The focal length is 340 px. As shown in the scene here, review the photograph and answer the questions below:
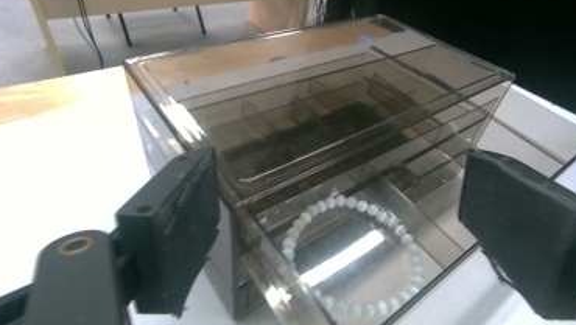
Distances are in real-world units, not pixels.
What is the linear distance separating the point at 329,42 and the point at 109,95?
0.250m

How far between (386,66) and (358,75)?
32 millimetres

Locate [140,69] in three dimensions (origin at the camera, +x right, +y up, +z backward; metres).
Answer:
(-0.083, 0.053, -0.194)

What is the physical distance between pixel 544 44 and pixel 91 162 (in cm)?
104.6

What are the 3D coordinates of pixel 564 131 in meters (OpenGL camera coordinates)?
(0.185, 0.021, -0.215)

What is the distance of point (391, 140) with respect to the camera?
17.8 cm

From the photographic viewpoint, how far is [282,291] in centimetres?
12.0

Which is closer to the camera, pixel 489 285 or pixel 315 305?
pixel 315 305

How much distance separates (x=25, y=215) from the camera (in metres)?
0.242

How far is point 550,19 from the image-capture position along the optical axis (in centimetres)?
81.3

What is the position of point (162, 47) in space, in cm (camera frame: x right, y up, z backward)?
(-66.5, 61.4, -182.0)

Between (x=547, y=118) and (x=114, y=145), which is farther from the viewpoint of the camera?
(x=114, y=145)

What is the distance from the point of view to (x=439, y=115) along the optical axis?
7.81 inches

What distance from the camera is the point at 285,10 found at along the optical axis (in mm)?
1867

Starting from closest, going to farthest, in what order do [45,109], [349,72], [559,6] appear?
[349,72] < [45,109] < [559,6]

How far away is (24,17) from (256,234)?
2.538 meters

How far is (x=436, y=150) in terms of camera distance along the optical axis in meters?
0.231

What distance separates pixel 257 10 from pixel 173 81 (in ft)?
6.960

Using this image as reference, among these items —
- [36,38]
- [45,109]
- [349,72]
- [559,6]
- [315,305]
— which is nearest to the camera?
[315,305]

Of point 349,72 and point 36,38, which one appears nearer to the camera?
point 349,72

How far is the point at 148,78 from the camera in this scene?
188mm

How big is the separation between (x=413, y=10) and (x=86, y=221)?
1.271m

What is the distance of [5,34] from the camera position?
1812 mm
